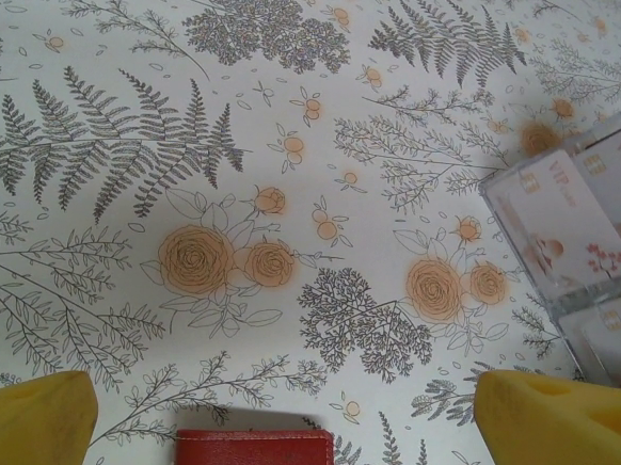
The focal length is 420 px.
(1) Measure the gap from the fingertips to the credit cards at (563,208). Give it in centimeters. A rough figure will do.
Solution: From the end effector fingertips to the credit cards at (563,208) it is 25 centimeters.
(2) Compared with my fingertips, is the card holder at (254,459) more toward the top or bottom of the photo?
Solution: The card holder at (254,459) is nearer the bottom of the photo than the fingertips.
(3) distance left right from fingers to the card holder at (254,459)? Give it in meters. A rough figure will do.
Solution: The lateral offset of the card holder at (254,459) from the gripper fingertips is 0.02 meters left.
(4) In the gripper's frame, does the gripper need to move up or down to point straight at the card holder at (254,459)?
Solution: In gripper coordinates, the vertical direction toward the card holder at (254,459) is down.
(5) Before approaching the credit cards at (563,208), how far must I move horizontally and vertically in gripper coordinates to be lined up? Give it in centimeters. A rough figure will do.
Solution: To line the gripper up with the credit cards at (563,208) in its own frame, it should move 17 centimeters right and 3 centimeters down.
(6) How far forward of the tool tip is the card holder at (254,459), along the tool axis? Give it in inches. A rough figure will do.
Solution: The remaining forward travel before the fingers are even with the card holder at (254,459) is 2 inches.
